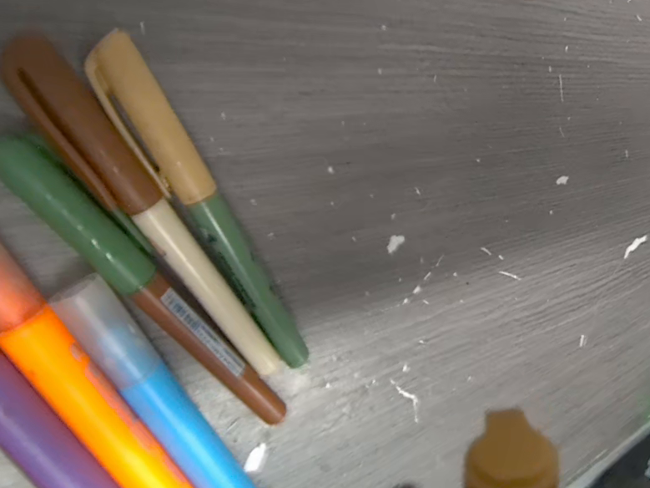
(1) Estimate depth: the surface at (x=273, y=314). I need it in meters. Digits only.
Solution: 0.252
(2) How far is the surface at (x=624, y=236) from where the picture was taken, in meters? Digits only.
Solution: 0.389
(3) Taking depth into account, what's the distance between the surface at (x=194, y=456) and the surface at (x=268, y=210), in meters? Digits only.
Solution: 0.091
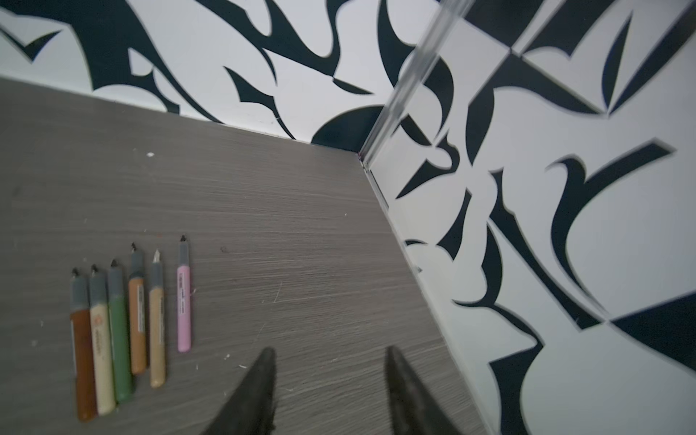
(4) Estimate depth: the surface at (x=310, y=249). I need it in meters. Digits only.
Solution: 0.359
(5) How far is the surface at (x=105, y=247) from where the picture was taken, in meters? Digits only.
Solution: 0.254
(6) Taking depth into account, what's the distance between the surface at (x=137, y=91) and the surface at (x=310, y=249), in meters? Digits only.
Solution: 0.390
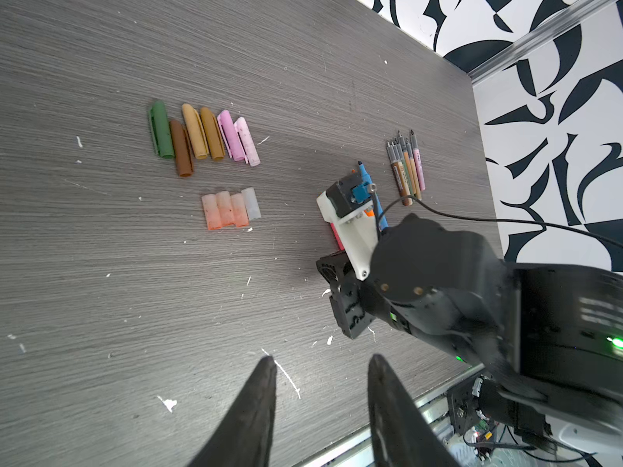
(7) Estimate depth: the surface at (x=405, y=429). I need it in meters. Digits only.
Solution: 0.062
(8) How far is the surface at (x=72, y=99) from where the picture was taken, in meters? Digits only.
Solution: 0.254
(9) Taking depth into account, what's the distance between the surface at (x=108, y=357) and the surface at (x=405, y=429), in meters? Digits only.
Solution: 0.278
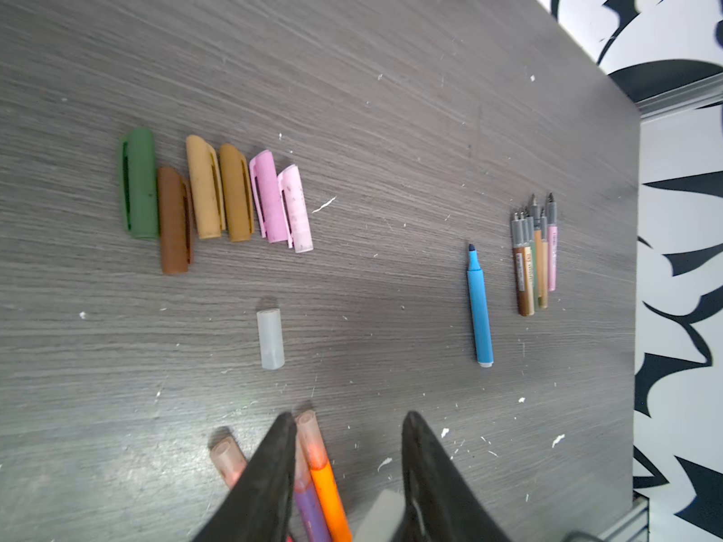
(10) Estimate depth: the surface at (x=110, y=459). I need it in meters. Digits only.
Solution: 0.166
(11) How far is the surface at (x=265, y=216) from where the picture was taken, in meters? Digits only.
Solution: 0.203
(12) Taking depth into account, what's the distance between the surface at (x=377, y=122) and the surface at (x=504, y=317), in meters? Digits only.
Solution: 0.255
